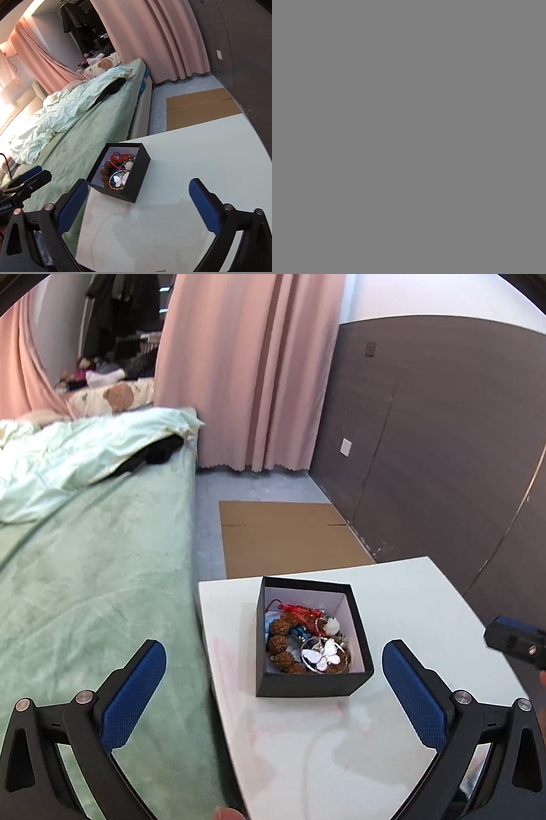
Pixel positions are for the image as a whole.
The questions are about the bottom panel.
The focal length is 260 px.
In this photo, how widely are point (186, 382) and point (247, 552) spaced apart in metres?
1.069

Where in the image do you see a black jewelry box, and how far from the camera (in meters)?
[312,683], 0.201 meters

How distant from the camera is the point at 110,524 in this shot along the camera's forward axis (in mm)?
393

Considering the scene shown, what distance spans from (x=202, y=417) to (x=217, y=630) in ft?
4.682

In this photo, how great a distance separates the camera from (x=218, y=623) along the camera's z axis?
0.280 m

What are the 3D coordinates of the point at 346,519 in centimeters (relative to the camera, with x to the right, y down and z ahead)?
(40.2, -15.5, 136.5)

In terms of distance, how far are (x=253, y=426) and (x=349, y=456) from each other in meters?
0.591

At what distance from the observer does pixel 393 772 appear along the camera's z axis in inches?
6.27

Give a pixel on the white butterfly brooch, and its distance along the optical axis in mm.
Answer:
(325, 654), 240 mm

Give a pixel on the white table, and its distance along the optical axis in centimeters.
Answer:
(404, 606), 34.6 centimeters

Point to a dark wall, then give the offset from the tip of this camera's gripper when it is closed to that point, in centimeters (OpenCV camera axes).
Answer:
(459, 463), offset (60.8, -33.2, 52.6)

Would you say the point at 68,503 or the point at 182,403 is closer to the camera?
the point at 68,503

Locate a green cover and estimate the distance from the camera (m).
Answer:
[61, 589], 0.266 m

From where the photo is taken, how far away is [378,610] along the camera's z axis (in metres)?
0.335

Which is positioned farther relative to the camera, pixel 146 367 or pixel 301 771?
pixel 146 367

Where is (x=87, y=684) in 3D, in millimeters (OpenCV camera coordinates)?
(-188, 134, 183)

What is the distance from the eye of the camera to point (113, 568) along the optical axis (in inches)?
12.52

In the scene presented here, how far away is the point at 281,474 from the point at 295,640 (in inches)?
64.52

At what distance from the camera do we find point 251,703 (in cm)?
21.4

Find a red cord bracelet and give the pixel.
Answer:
(297, 609)

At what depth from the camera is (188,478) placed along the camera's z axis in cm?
60.5

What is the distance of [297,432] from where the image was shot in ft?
5.009
